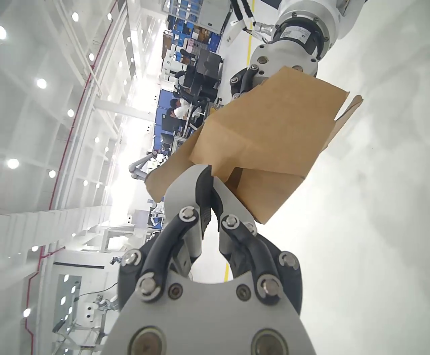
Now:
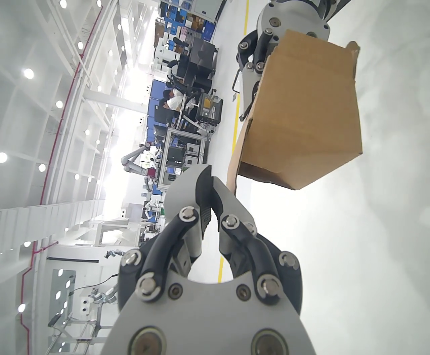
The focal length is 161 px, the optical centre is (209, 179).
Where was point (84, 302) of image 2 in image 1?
[89, 308]
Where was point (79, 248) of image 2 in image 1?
[86, 254]
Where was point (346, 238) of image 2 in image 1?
[349, 247]
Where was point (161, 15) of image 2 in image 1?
[169, 28]
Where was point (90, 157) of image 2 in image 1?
[99, 163]
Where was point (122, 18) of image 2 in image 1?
[132, 31]
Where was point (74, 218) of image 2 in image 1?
[82, 223]
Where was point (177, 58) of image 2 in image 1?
[184, 69]
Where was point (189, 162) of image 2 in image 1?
hidden
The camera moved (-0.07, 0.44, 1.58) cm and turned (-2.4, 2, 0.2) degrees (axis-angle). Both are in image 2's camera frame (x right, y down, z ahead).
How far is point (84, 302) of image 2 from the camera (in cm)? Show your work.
Match in image 1: (89, 308)
Lens distortion: too large to triangulate
Estimated depth ≈ 621.5 cm
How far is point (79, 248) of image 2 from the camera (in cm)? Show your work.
Match in image 1: (86, 254)
Lens distortion: too large to triangulate
Estimated depth ≈ 666.1 cm
